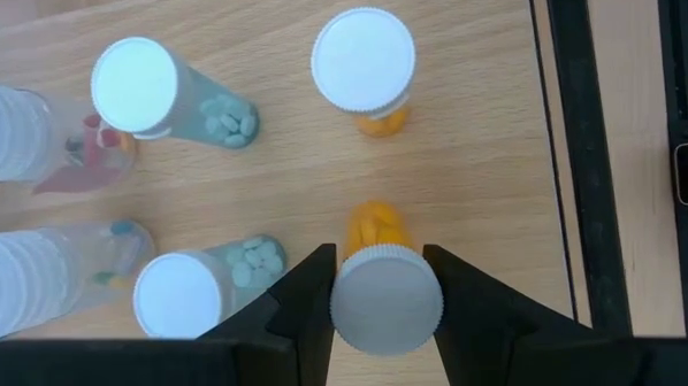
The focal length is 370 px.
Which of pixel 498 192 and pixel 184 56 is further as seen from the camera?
pixel 184 56

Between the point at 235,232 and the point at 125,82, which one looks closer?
the point at 125,82

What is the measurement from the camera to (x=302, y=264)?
3.45 inches

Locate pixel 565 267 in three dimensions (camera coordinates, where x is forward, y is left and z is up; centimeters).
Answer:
(13.4, -8.1, -2.7)

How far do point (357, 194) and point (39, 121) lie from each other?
0.361ft

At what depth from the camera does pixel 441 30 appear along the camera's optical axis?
0.142 m

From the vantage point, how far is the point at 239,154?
0.515 feet

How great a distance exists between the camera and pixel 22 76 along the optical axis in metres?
0.175

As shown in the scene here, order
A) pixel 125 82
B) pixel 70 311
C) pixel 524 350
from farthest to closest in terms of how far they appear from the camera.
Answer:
pixel 70 311, pixel 125 82, pixel 524 350

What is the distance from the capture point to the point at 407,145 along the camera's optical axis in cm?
14.5

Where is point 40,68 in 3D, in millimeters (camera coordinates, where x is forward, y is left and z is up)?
(173, 139, 57)

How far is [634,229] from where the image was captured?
259 mm

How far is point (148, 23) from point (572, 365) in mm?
190

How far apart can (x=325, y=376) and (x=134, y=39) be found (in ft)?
0.312

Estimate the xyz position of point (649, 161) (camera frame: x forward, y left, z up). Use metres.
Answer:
(0.256, -0.217, 0.022)

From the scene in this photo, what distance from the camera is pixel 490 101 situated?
0.457 feet

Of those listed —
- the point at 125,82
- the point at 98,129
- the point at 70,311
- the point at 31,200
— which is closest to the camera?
the point at 125,82

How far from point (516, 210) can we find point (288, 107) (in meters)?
0.098

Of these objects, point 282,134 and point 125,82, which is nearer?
point 125,82

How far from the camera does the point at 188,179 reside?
0.528 ft

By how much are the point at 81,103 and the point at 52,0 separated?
6.6 cm

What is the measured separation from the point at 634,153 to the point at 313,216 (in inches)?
9.72

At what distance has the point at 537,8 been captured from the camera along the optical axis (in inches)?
5.37
